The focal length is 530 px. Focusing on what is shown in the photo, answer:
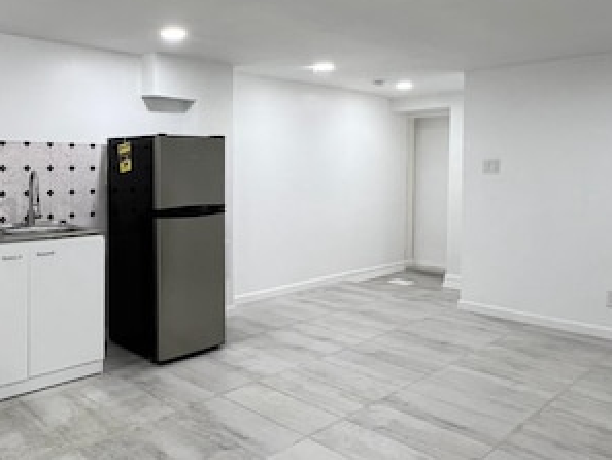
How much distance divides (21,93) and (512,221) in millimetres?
4298

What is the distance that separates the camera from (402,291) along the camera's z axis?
20.7ft

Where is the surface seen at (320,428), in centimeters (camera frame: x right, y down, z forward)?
(2, 100, 291)

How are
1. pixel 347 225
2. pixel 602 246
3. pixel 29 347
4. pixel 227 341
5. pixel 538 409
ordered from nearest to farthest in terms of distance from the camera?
pixel 29 347 < pixel 538 409 < pixel 227 341 < pixel 602 246 < pixel 347 225

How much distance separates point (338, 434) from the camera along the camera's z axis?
287 centimetres

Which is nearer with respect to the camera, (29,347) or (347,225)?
(29,347)

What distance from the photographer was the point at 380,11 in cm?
312

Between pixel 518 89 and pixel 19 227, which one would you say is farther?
pixel 518 89

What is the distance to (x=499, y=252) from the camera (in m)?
5.39

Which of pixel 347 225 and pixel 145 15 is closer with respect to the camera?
pixel 145 15

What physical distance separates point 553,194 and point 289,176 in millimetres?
2297

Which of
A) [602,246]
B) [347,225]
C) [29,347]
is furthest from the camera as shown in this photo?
[347,225]

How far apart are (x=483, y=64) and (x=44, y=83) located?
375cm

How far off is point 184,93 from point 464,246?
3.05 metres

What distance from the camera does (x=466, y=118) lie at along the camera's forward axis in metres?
5.38

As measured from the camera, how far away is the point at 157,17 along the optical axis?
2.97 meters

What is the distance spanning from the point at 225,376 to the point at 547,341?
268 centimetres

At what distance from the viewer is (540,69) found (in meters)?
5.03

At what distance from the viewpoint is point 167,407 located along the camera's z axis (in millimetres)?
2943

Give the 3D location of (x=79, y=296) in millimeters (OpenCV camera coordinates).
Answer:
(-1426, 414, 3115)

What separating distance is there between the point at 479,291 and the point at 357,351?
1815 mm

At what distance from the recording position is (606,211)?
4.91 metres

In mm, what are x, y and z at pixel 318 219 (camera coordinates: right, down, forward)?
(56, -141, 6168)
